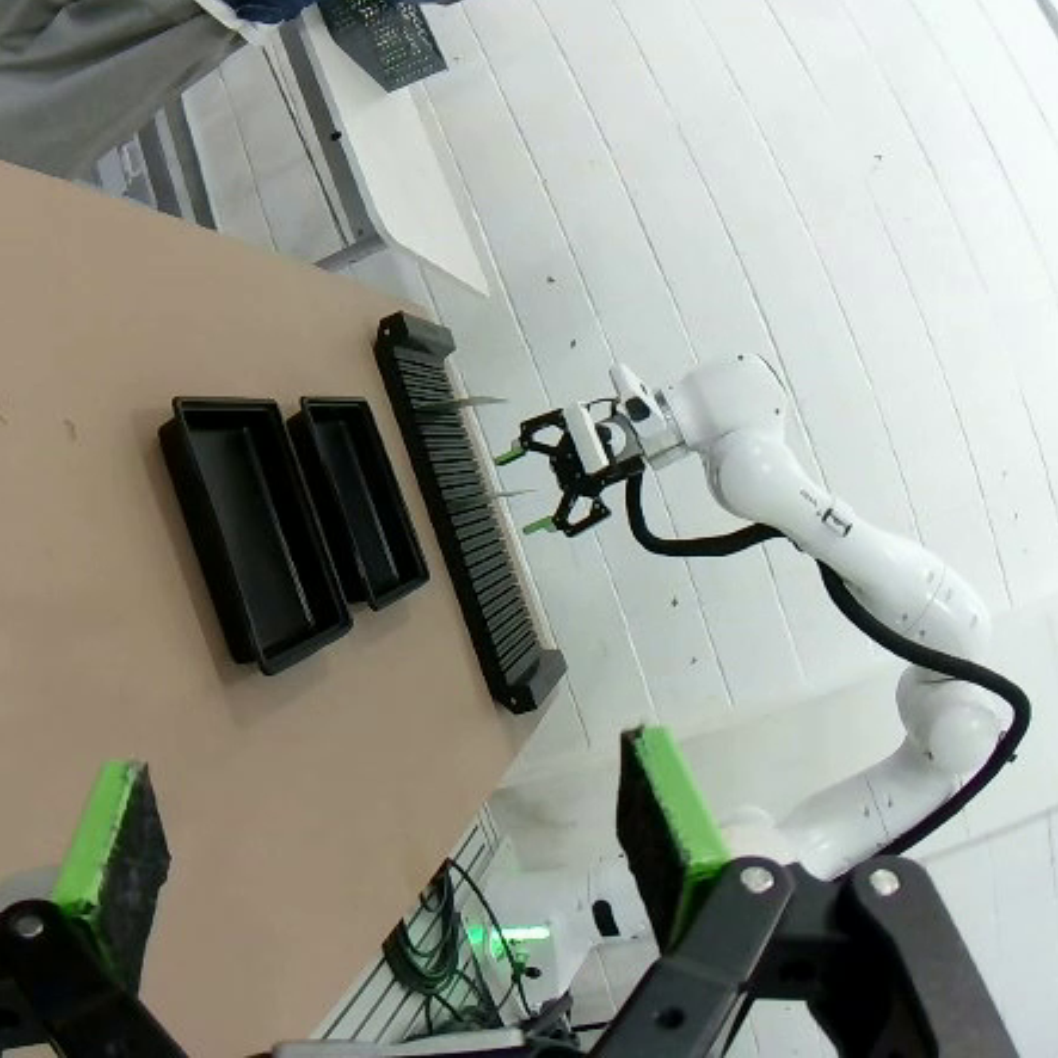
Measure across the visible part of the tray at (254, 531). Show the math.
Actual size ~ 19.0 cm
Edge pixels: (209, 400), (299, 660)
Apparent size = sqrt((299 - 209)**2 + (660 - 400)**2) = 275 px
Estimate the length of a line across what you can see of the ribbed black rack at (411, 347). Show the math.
Actual size ~ 47.7 cm
Edge pixels: (401, 314), (537, 705)
Apparent size = sqrt((537 - 401)**2 + (705 - 314)**2) = 414 px
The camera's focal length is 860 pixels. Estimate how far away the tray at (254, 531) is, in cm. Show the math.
Distance = focal length * actual size / apparent size = 860 * 19.0 / 275 = 59.4 cm
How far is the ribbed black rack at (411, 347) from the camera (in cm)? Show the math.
Distance = focal length * actual size / apparent size = 860 * 47.7 / 414 = 99.1 cm
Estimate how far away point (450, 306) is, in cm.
223.0
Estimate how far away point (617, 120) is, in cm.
205.2
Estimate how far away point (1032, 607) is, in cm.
167.2
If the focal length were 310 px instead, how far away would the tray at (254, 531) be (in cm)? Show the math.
Distance = focal length * actual size / apparent size = 310 * 19.0 / 275 = 21.4 cm
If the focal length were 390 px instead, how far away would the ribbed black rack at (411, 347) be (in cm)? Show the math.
Distance = focal length * actual size / apparent size = 390 * 47.7 / 414 = 44.9 cm
